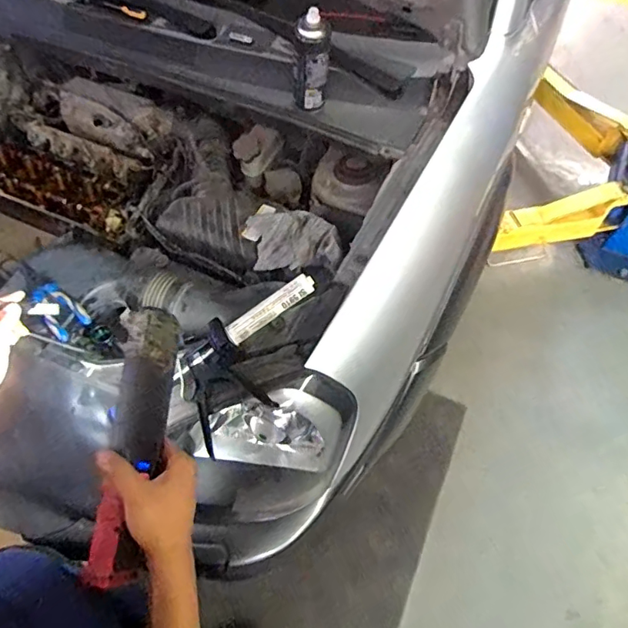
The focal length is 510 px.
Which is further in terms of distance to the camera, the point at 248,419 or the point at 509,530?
the point at 509,530

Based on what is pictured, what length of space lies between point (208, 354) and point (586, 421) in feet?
5.398

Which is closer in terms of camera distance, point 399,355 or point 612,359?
point 399,355

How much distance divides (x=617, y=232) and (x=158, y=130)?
1.894 meters

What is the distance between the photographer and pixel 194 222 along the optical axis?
1.039 meters

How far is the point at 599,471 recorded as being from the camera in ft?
5.941

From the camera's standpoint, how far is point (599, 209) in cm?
194.9

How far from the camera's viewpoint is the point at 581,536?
1.742 m

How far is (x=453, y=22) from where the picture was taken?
870mm

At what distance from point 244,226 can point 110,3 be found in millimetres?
604

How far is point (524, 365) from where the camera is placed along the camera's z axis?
204.0 centimetres

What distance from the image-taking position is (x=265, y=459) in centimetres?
85.4

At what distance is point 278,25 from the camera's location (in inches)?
41.17

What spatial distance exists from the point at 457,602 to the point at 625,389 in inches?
38.86

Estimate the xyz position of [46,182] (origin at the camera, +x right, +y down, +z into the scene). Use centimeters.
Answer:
(-65.6, -32.2, 125.1)

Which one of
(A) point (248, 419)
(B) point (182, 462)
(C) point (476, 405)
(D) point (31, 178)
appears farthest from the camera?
(C) point (476, 405)

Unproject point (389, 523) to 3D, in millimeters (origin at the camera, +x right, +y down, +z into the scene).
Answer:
(226, 631, 1535)

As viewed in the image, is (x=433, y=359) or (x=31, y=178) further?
(x=31, y=178)

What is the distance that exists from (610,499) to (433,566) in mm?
680

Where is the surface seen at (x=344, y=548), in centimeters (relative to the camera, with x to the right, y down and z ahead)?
(9.2, 70.7, 154.0)

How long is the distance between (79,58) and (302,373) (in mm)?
1058

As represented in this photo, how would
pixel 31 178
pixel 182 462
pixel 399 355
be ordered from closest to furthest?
pixel 182 462 → pixel 399 355 → pixel 31 178

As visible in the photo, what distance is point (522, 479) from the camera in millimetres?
1921
